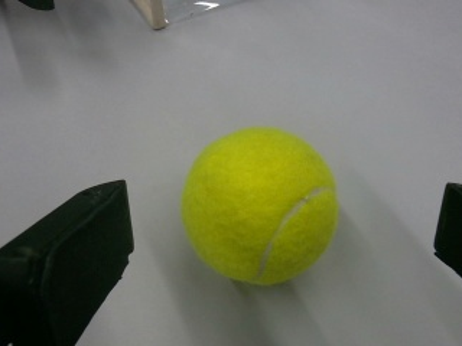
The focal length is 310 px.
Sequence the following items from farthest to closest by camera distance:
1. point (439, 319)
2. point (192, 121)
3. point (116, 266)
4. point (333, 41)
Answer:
point (333, 41) > point (192, 121) > point (439, 319) > point (116, 266)

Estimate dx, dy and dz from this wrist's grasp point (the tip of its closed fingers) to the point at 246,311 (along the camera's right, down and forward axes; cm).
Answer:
(-1.1, 5.6, 3.4)

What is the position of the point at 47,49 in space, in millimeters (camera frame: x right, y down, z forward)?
(-138, -93, 246)

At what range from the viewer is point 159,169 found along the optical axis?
0.187 meters

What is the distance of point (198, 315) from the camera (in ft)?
0.477

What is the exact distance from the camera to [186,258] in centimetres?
15.9

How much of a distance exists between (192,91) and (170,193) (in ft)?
0.259

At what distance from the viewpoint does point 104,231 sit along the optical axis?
0.248 ft

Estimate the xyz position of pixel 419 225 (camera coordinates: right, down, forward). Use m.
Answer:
(0.102, 0.029, 0.161)

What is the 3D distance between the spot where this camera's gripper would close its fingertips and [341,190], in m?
0.077

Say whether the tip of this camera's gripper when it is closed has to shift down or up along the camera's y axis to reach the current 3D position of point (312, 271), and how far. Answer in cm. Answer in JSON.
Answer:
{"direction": "down", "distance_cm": 4.1}

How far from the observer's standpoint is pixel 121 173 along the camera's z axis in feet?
0.612

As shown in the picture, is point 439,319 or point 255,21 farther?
point 255,21

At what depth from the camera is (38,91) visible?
0.734ft

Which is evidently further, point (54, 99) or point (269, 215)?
point (54, 99)

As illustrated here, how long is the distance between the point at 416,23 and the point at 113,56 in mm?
246

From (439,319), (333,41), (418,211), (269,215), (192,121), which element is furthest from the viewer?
(333,41)

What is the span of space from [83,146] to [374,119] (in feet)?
0.608

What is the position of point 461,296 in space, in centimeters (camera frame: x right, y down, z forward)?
(11.1, 6.0, 14.2)

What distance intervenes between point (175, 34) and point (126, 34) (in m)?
0.039

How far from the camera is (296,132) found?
19.7 cm

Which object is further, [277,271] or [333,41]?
[333,41]

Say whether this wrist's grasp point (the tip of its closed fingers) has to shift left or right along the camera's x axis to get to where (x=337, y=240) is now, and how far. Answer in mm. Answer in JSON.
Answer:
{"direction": "right", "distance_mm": 38}

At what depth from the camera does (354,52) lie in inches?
9.20

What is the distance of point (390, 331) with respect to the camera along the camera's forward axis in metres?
0.137

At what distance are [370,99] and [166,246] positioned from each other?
162 millimetres

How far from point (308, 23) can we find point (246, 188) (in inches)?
8.05
